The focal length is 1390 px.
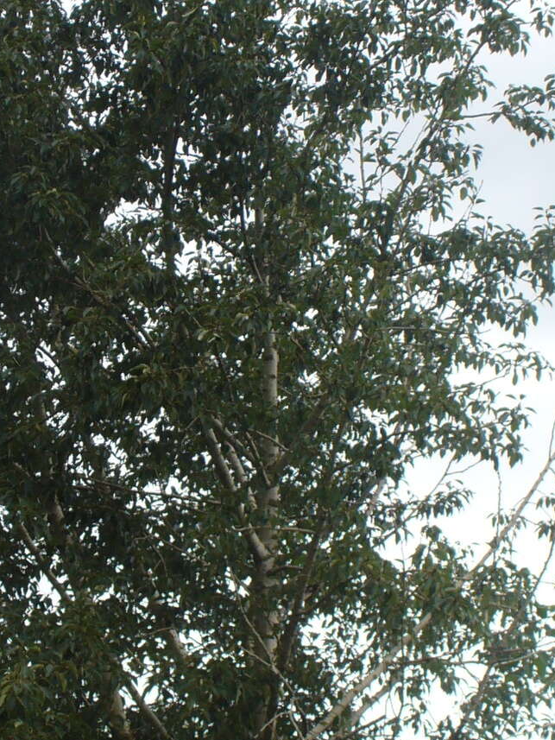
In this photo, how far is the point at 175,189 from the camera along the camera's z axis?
10192 mm

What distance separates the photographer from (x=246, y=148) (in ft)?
32.8

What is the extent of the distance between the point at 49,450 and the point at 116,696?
5.31 feet

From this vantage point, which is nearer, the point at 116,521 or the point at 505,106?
the point at 116,521

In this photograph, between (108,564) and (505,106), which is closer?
(108,564)

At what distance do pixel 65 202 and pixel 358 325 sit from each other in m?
2.19

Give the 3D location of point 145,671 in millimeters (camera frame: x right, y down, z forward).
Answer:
(-834, 1911, 8710)

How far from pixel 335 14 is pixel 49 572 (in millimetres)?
4590

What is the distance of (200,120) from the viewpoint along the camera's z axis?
9.94 metres

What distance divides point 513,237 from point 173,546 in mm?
3612

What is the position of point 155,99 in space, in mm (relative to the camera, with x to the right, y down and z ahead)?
(-840, -1849, 9615)

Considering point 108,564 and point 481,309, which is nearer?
point 108,564

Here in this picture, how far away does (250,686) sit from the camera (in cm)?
888

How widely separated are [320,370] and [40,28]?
3.07 metres

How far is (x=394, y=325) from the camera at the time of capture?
10.1 m

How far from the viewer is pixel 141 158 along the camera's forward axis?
9.87 meters

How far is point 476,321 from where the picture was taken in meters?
10.6

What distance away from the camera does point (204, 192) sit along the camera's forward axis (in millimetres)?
10212

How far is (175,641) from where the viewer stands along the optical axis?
346 inches

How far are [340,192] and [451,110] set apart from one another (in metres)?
1.12

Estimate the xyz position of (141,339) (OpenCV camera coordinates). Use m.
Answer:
(-0.87, -0.19, 8.91)
